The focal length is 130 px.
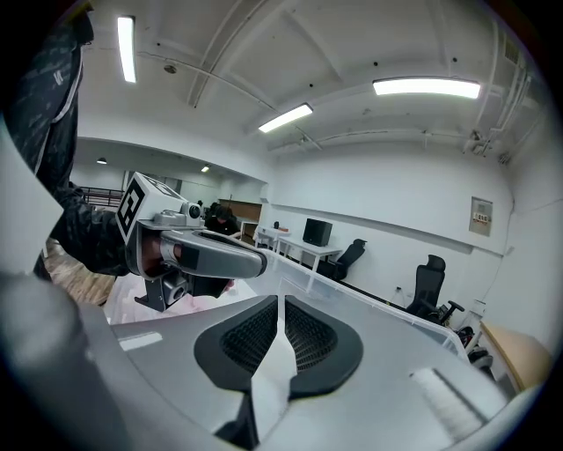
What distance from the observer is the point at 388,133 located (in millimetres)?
1692

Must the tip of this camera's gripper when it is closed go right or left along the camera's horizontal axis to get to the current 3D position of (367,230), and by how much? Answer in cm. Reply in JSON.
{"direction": "right", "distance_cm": 165.2}

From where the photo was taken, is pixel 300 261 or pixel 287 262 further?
pixel 300 261

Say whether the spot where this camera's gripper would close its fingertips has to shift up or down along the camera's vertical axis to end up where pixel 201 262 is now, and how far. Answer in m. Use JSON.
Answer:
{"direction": "up", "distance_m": 0.025}

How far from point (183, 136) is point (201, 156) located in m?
0.617

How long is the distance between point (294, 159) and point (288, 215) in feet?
5.347

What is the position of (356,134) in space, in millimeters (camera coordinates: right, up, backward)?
(1399, 1770, -1974)

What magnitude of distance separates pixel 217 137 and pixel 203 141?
37.2cm

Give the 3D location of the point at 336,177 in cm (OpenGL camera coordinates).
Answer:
(121.0, 114.4, -269.9)

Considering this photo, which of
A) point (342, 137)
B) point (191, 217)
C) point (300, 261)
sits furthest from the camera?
point (300, 261)

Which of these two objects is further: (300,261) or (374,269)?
(300,261)

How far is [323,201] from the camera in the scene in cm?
293.8

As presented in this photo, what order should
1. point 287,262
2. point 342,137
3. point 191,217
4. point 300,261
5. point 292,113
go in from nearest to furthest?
point 191,217 → point 287,262 → point 292,113 → point 342,137 → point 300,261

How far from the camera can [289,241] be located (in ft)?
7.971

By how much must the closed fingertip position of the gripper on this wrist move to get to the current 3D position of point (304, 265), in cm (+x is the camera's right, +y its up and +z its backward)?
(60.3, -87.0, -320.5)

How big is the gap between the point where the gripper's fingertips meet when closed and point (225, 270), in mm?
46

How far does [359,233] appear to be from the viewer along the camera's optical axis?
2.414 m

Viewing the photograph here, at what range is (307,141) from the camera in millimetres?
2662

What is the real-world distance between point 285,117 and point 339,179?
1.643 metres

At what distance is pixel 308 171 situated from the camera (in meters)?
3.233

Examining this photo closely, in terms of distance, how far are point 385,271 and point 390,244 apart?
1.652ft

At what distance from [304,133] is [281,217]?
7.650 ft

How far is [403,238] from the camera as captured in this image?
1818 millimetres

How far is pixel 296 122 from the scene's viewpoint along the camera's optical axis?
2466 mm

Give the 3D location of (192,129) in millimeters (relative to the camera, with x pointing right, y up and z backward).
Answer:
(-2022, 2276, -2255)

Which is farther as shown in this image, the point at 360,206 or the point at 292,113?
the point at 360,206

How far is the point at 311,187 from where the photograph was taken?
3.163 m
